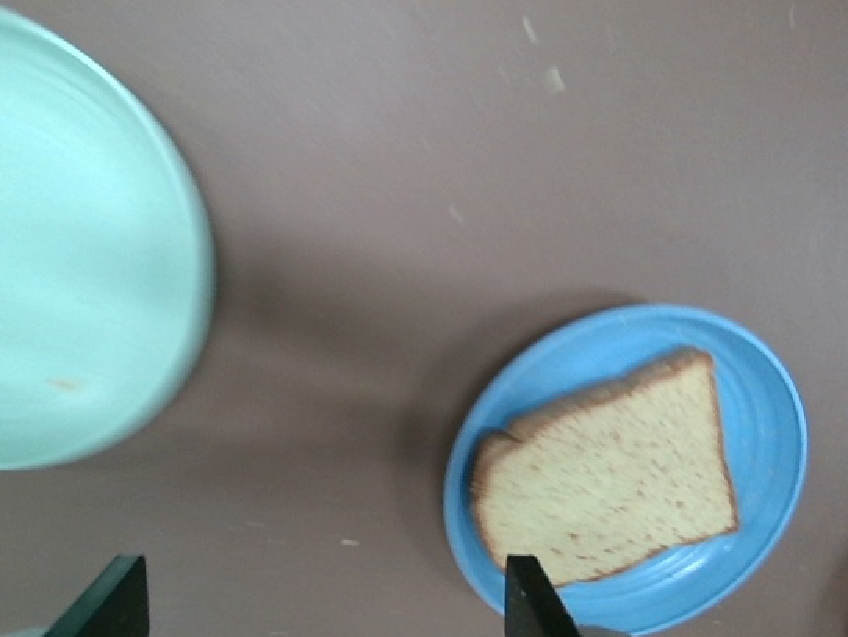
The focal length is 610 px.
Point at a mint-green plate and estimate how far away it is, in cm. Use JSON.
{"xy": [3, 238], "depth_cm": 27.1}
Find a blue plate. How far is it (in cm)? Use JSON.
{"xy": [761, 367], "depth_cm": 30.9}
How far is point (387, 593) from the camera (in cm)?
35.4
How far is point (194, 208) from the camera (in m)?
0.263
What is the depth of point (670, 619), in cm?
34.8
